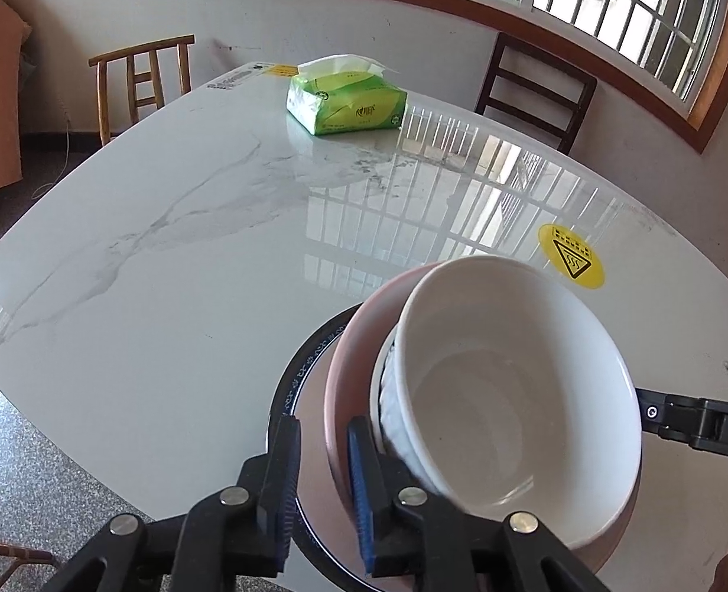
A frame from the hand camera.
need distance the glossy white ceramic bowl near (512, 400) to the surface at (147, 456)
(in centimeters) 20.5
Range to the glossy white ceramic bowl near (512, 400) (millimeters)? 155
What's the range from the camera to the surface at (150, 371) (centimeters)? 20.6
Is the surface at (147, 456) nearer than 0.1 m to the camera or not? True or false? false
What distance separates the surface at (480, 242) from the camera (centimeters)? 34.1
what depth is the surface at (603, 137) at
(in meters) 0.940
